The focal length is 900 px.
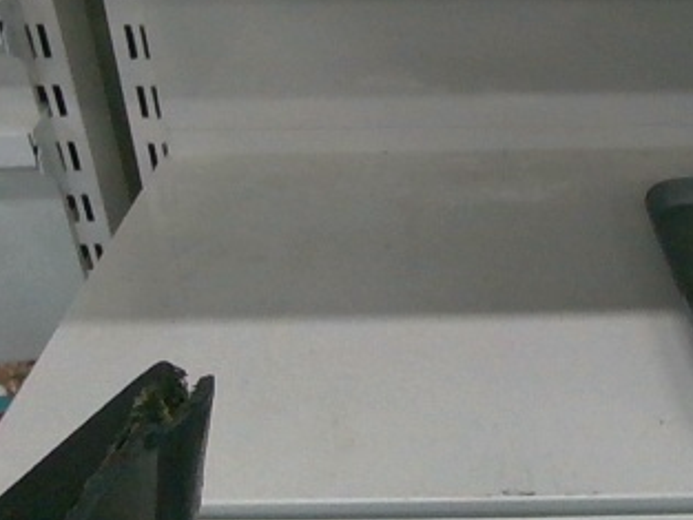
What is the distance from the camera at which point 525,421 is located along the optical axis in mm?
442

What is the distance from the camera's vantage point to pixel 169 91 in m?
0.684

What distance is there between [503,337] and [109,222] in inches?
15.47

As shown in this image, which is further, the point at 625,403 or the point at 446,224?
the point at 446,224

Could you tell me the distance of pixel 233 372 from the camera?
0.500 m

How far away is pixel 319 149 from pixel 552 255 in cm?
22.0

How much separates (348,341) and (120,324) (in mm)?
136

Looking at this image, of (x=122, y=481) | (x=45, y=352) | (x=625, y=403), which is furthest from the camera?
(x=45, y=352)

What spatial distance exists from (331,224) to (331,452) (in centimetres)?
21.1

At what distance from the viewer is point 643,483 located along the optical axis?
402 millimetres

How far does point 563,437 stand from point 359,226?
231 millimetres

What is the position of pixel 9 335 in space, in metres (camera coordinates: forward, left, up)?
(0.825, 0.286, -0.062)

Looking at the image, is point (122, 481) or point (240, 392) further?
point (240, 392)

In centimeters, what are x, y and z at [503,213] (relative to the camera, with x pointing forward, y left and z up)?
(60.5, -10.8, 3.2)

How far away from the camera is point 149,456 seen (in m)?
0.092

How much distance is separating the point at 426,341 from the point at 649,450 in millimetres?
138

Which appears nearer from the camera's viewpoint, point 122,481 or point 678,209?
point 122,481

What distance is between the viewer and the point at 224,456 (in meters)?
0.448

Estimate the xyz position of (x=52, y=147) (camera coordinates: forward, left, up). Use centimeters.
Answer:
(71.8, 22.3, 8.9)

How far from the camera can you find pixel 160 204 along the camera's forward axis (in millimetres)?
657

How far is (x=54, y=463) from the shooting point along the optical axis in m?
0.085

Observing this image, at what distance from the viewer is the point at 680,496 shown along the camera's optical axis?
39.3 cm

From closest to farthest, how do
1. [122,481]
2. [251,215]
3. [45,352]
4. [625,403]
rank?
[122,481] < [625,403] < [45,352] < [251,215]
